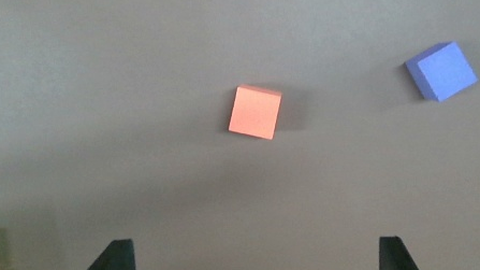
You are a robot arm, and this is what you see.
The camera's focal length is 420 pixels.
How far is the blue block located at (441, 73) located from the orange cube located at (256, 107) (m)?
0.248
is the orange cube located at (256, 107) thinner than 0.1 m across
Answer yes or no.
Yes.
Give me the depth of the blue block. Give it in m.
0.546
